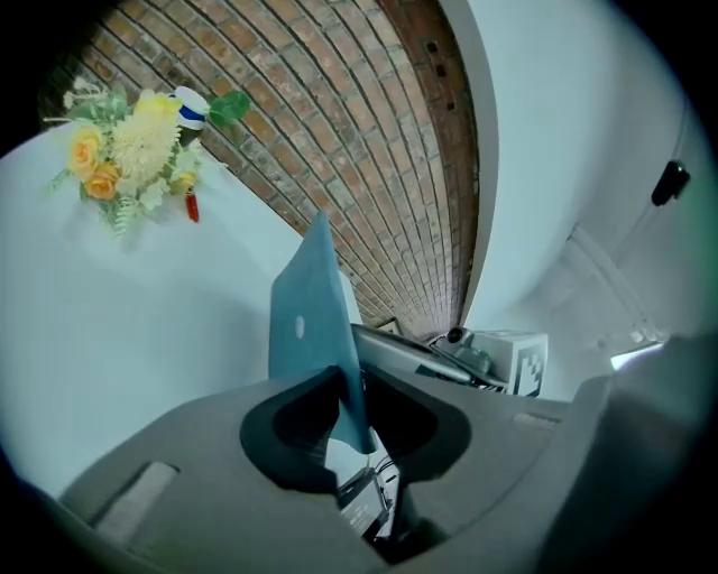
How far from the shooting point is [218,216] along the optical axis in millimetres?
224

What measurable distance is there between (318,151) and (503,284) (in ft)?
5.84

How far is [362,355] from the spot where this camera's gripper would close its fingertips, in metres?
0.006

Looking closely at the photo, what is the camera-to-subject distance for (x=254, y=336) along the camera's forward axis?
0.20 metres

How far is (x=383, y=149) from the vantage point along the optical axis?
0.44 m

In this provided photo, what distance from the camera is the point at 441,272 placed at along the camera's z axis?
3.577ft

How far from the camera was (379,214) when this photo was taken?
627 mm

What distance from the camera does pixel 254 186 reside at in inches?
16.69

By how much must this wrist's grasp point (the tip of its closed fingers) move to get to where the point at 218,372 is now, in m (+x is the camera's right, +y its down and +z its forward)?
(-0.148, 0.038, 0.024)

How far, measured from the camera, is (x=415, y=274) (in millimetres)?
1015

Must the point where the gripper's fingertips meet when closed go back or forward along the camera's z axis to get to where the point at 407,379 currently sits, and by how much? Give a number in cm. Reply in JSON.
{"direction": "back", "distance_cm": 2.8}

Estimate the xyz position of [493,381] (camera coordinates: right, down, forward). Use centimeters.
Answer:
(10.0, 7.1, 9.2)

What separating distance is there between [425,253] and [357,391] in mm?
911

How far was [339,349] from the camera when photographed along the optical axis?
0.11 m

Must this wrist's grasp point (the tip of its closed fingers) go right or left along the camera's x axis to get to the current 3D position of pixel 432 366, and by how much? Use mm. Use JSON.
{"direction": "right", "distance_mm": 45}

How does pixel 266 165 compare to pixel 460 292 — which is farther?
pixel 460 292

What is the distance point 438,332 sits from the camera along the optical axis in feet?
8.23

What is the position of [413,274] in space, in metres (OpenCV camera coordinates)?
(0.358, -0.061, 1.009)

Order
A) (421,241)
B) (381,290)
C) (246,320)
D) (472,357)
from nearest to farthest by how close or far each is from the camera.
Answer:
1. (472,357)
2. (246,320)
3. (421,241)
4. (381,290)

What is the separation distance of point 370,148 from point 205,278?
53.3 centimetres

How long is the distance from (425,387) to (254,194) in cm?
47.7

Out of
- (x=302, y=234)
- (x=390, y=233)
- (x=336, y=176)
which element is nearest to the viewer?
(x=336, y=176)

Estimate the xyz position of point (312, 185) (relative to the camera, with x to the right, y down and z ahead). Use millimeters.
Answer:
(-133, -309, 479)

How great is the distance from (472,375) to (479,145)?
0.73 metres

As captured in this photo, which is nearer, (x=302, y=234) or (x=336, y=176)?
(x=336, y=176)

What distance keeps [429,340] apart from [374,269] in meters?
2.48
